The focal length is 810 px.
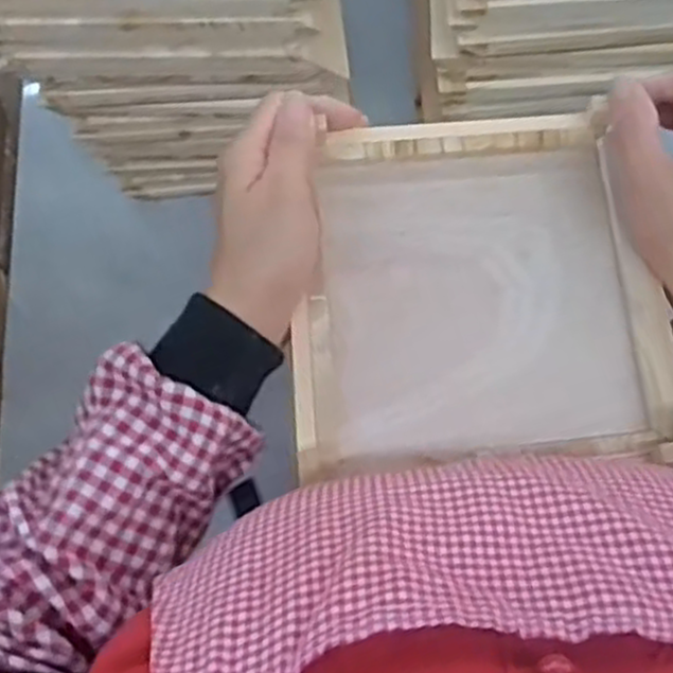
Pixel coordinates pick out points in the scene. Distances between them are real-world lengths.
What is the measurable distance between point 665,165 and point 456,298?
0.13 m

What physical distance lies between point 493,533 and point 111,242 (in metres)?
0.63

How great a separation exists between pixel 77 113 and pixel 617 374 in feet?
1.63

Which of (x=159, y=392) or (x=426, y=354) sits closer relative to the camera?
(x=159, y=392)

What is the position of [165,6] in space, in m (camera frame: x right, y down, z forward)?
(-0.113, -0.222, 0.538)

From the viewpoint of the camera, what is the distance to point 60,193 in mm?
831

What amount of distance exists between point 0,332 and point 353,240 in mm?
486

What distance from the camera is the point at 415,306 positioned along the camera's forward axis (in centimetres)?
43.7

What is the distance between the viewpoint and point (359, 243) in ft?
1.45

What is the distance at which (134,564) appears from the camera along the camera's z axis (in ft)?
1.24

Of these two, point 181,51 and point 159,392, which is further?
point 181,51

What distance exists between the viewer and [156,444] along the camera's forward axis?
37.8 cm

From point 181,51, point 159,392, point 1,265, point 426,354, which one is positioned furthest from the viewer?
point 1,265

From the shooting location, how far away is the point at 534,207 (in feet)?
1.48

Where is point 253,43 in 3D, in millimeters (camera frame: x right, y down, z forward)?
(-58, -210, 570)

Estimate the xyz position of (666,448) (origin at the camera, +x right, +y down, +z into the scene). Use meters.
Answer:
(0.162, 0.054, 0.390)

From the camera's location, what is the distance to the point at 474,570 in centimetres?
27.0

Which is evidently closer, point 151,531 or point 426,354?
point 151,531

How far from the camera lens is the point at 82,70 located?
0.61 metres

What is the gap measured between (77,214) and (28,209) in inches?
2.00

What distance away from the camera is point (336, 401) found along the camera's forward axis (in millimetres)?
420

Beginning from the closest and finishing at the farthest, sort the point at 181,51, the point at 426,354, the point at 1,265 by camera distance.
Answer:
the point at 426,354 → the point at 181,51 → the point at 1,265

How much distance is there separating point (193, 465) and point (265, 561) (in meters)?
0.10
